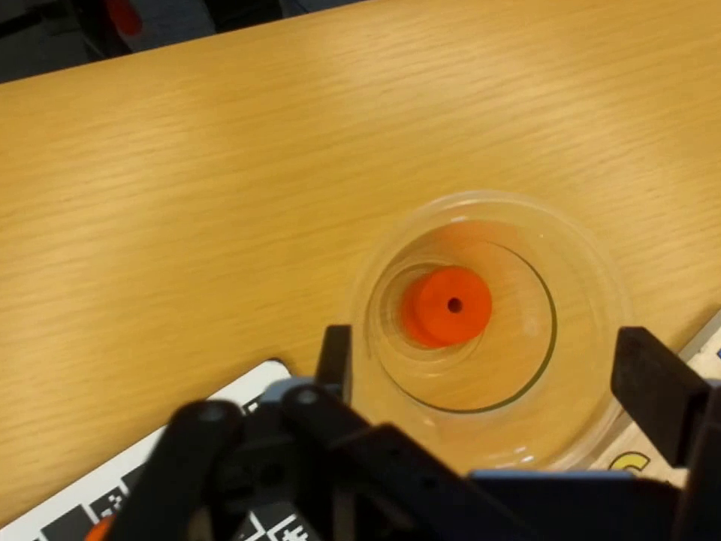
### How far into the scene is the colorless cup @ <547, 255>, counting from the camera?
11.0 inches

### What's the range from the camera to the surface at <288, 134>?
10.7 inches

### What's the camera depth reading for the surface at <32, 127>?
10.5 inches

